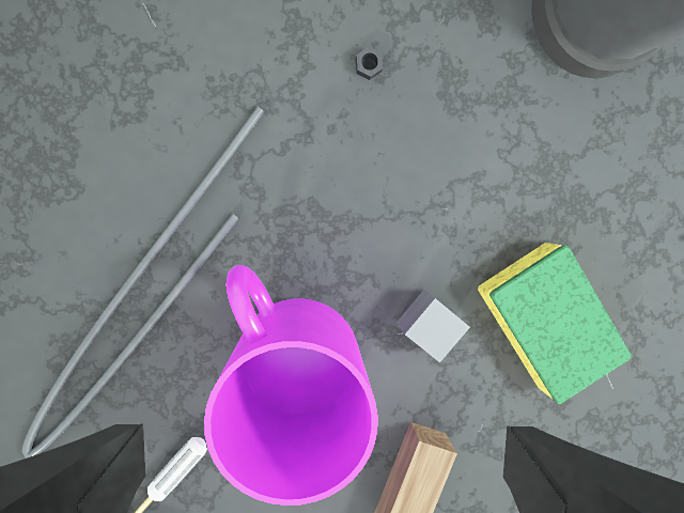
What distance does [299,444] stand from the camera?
273 mm

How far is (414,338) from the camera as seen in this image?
285 millimetres

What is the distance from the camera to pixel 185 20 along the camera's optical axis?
283 mm

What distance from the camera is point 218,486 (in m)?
0.32

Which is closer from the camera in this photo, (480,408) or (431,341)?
(431,341)

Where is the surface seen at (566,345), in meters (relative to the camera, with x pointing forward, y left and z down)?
(0.295, -0.146, 0.058)

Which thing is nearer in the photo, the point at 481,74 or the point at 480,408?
the point at 481,74

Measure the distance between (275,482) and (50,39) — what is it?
293 mm

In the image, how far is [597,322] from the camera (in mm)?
294

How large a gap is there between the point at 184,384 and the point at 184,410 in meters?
0.02

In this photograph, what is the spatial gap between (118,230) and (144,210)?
0.02 meters

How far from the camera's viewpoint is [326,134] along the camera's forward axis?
0.30 metres

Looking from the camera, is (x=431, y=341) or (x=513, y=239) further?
(x=513, y=239)

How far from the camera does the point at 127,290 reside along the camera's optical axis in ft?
0.97

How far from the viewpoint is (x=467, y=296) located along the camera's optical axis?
1.034 feet

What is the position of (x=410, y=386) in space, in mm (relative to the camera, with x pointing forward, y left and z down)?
(320, -49, 92)

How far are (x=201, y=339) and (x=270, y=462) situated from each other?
98mm
